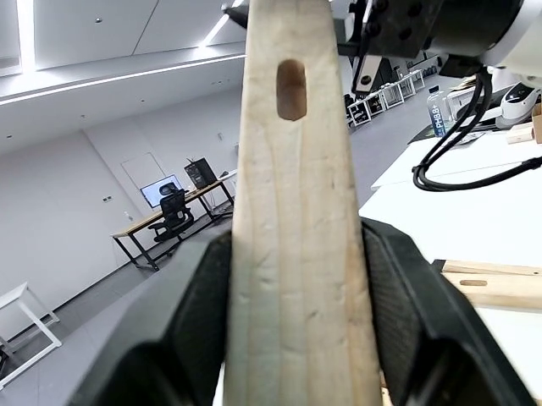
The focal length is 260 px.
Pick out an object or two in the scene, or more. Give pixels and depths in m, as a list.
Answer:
- leg (296, 212): 0.077 m

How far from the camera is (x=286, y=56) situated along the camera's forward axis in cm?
9.2

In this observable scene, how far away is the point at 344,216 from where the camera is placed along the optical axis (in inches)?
2.98

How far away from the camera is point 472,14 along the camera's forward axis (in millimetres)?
144

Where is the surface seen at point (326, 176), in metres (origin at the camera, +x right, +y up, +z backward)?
(0.015, 0.012, -0.079)

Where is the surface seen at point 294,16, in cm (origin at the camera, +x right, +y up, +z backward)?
(0.6, 7.6, -9.7)

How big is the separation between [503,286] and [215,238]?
1.260 feet

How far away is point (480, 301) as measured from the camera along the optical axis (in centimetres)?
31.3

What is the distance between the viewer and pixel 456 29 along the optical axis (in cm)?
15.0

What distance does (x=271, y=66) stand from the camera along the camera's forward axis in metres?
0.09

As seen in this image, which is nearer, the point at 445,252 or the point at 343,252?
the point at 343,252

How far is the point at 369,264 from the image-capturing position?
0.240ft

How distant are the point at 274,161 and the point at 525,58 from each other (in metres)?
0.19

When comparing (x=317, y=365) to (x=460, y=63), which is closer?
(x=317, y=365)

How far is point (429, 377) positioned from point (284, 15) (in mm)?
122

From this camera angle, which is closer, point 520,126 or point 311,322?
point 311,322

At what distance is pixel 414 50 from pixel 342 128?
111 millimetres

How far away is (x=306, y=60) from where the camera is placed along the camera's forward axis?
9.1 cm
